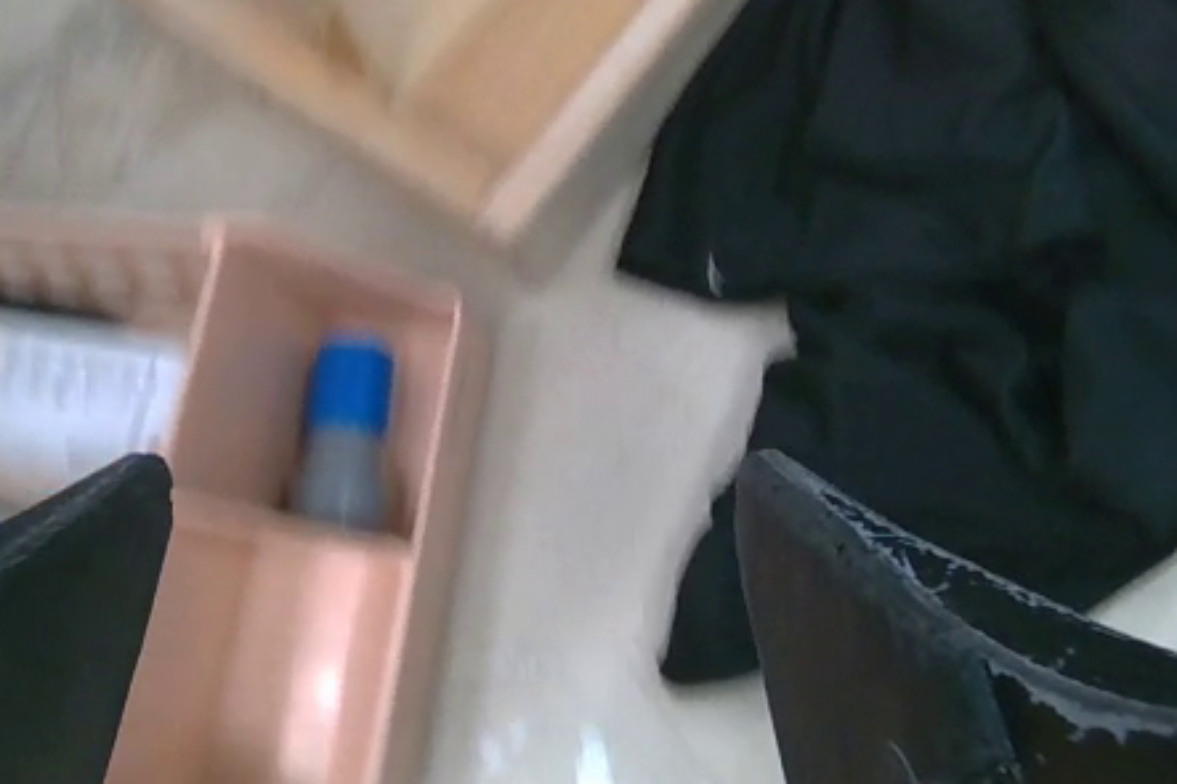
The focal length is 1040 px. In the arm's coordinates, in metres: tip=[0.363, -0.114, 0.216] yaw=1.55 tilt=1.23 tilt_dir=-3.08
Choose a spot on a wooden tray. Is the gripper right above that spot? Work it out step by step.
Wooden tray: pixel (267, 764)
Where the gripper would land: (626, 617)
Offset right in the picture ≈ -0.108 m
Offset up in the picture ≈ -0.043 m
Picture right, in the arm's axes = (cos(yaw), sin(yaw)) = (cos(1.55), sin(1.55)) = (0.021, 1.000)
Picture up, in the arm's axes = (-sin(yaw), cos(yaw)) = (-1.000, 0.021)
Move = offset right × picture right + offset up × picture up = -0.108 × (0.021, 1.000) + (-0.043) × (-1.000, 0.021) = (0.041, -0.109) m
Target = tip + move = (0.363, -0.114) + (0.041, -0.109) = (0.404, -0.223) m
Distance to move = √(0.041² + (-0.109)²) = 0.116 m
Lined up (within 0.02 m)? 0.116 ≥ 0.02, so no
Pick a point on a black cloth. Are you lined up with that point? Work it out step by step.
Black cloth: pixel (1005, 126)
Where the gripper would land: (626, 617)
Offset right in the picture ≈ 0.126 m
Offset up in the picture ≈ 0.133 m
Picture right, in the arm's axes = (cos(yaw), sin(yaw)) = (cos(1.55), sin(1.55)) = (0.021, 1.000)
Picture up, in the arm's axes = (-sin(yaw), cos(yaw)) = (-1.000, 0.021)
Move = offset right × picture right + offset up × picture up = 0.126 × (0.021, 1.000) + 0.133 × (-1.000, 0.021) = (-0.130, 0.129) m
Target = tip + move = (0.363, -0.114) + (-0.130, 0.129) = (0.233, 0.015) m
Distance to move = √((-0.130)² + 0.129²) = 0.183 m
Lined up (within 0.02 m)? 0.183 ≥ 0.02, so no
